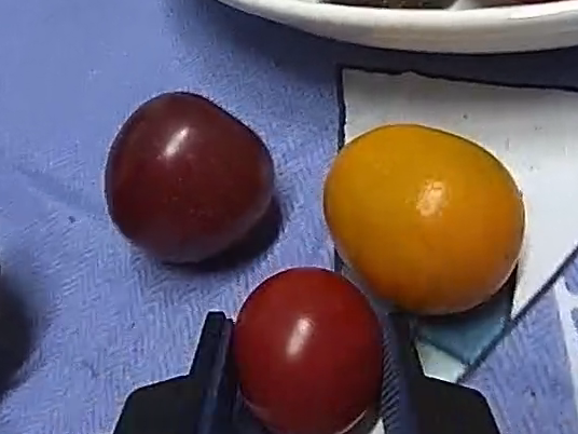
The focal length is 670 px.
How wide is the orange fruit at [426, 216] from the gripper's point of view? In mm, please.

37 millimeters

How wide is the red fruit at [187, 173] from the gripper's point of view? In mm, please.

37 millimeters

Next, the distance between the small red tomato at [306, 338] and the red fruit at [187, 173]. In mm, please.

46 millimeters

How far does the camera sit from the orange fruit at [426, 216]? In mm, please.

112 millimeters

